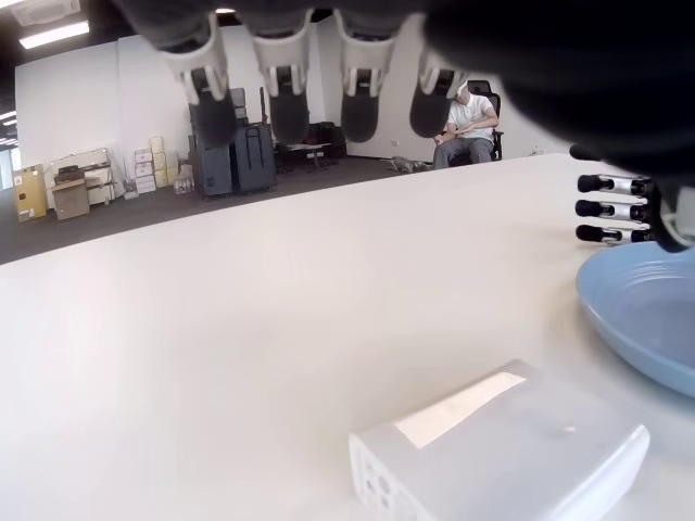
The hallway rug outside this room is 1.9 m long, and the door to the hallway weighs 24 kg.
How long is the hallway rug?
The hallway rug is 1.9 m long.

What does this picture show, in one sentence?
Robotic fingers hang over a white table that holds a pale box-shaped object and a blue dish, with a room and a seated person behind.

I'd like the distance from the camera to the point at x=564, y=327.
Depth: 215 millimeters.

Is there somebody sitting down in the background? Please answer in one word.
Yes

Length of the straight line joining the point located at x=500, y=456 and the point at x=564, y=327?
Best guess: 136 millimeters.

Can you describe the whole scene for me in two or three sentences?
A large white tabletop fills most of the view, with a white box-shaped object near the front and a blue dish at the right edge. Black-tipped robotic fingers reach in from the top and the right. Behind the table is a room with a dark floor, stacked boxes, dark cases and a person in a white shirt sitting on a chair.

The point at x=204, y=248 vs the point located at x=500, y=456: how much deeper into the scene is the first?
The point at x=204, y=248 is farther by 318 millimeters.

